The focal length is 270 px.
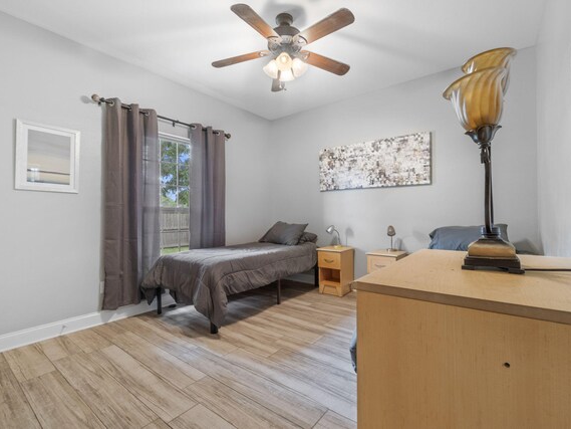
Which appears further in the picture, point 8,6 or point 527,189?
point 527,189

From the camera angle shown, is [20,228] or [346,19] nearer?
[346,19]

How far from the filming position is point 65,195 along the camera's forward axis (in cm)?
238

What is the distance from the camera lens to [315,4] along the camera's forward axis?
6.56ft

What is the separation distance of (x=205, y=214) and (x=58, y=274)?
5.02ft

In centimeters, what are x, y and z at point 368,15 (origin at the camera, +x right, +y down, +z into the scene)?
(66, -159, 212)

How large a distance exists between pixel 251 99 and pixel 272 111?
50cm

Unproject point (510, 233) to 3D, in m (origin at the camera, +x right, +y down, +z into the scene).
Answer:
(2.27, 0.19, 2.69)

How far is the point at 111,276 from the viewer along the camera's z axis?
2553 mm

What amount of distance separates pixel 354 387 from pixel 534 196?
2.51 metres

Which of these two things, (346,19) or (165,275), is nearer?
(346,19)

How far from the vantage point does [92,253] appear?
253 centimetres

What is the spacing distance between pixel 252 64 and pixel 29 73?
6.32ft

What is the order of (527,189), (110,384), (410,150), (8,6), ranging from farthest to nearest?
(410,150) > (527,189) > (8,6) > (110,384)

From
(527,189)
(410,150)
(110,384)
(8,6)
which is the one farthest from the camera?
(410,150)

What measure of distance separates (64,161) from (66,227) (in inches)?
23.4

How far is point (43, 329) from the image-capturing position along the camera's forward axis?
2224 mm

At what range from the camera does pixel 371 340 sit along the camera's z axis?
65 centimetres

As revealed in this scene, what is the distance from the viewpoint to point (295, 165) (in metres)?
4.26

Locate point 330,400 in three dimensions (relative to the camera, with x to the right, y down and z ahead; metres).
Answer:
(0.25, 1.04, 1.49)

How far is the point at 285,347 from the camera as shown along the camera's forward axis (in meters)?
2.09

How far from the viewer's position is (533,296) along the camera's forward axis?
536 millimetres

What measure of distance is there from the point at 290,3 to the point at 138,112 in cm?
181
